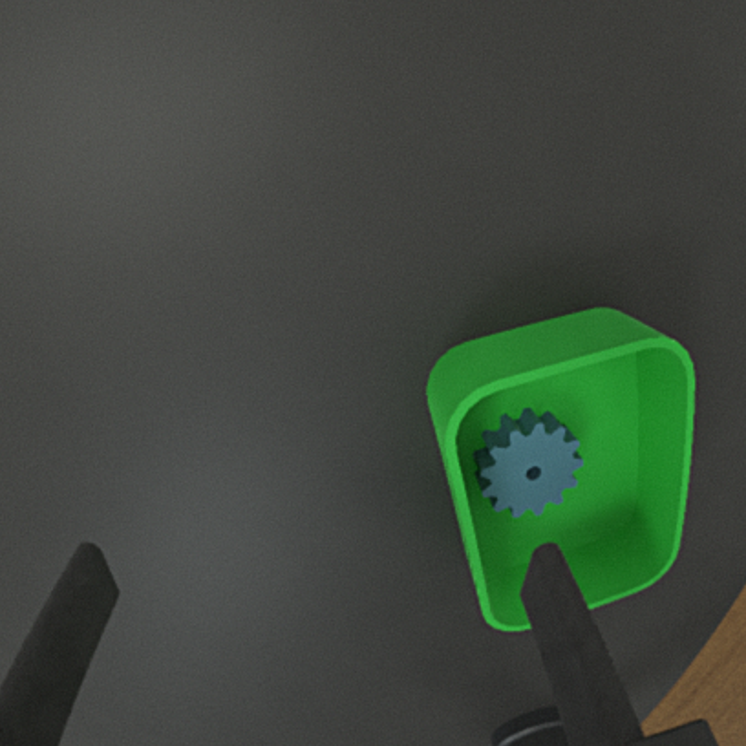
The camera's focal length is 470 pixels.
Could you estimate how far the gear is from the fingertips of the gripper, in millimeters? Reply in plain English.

About 138 mm.

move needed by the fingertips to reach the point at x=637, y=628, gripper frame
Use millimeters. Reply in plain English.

237 mm right, 207 mm down and 118 mm forward.

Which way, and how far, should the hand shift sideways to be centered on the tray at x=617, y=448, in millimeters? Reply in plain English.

I'd say 154 mm right.

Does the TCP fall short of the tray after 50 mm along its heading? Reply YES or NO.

YES

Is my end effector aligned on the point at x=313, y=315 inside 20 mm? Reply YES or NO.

NO

